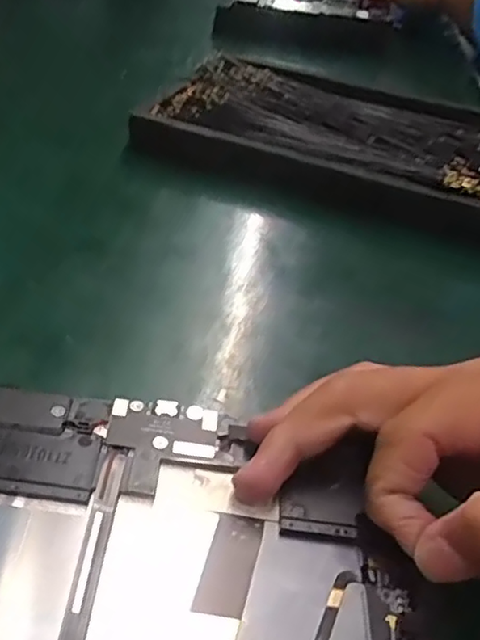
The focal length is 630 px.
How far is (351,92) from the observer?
51.6 cm

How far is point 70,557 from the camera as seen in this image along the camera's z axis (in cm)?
16.7

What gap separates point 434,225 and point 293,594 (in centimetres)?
25.7

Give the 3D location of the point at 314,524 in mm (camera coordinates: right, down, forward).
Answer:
(22, 61, 187)

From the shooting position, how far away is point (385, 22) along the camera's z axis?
2.222 ft

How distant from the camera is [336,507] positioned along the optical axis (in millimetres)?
194

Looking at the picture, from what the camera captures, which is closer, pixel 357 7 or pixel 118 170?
pixel 118 170

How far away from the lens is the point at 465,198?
37.9cm

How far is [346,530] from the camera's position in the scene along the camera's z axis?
187mm

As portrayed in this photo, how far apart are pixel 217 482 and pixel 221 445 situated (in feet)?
0.055

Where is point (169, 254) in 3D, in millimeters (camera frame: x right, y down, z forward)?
(-39, -34, 347)

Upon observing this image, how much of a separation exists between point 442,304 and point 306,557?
201 millimetres

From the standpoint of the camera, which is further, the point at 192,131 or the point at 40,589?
the point at 192,131

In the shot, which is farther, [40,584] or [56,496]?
[56,496]

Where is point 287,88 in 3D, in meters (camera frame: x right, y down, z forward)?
(0.031, -0.165, 0.498)

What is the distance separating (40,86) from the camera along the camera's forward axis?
100.6 cm

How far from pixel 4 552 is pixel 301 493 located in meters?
0.091

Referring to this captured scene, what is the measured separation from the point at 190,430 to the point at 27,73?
93.7cm

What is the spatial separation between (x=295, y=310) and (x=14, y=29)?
2.733ft

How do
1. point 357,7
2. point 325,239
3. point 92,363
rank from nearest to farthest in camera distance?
point 92,363
point 325,239
point 357,7

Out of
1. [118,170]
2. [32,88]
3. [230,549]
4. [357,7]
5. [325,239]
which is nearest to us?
[230,549]

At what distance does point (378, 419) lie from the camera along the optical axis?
0.193 metres

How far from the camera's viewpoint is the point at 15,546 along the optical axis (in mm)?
168
